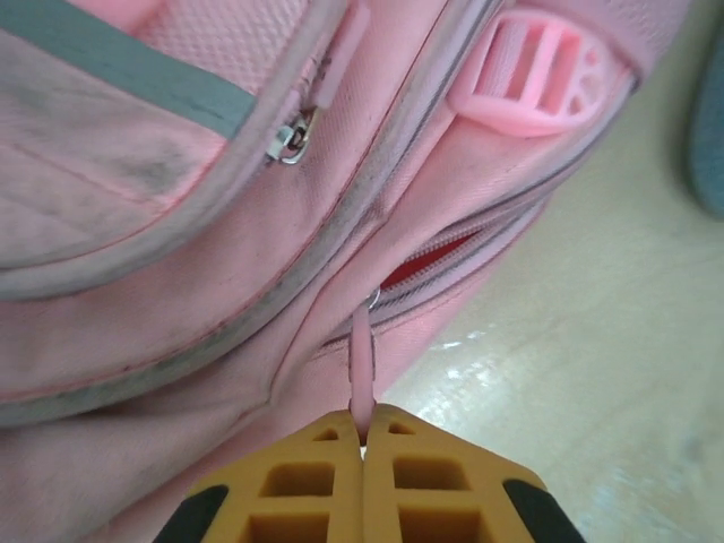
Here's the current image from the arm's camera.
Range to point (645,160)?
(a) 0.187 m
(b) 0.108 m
a
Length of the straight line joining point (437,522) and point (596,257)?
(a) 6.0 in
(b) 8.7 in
a
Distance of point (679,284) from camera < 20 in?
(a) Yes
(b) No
a
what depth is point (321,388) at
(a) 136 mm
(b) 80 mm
a
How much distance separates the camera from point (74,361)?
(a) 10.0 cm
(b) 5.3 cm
a
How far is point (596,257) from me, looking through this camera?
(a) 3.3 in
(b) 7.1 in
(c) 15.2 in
b
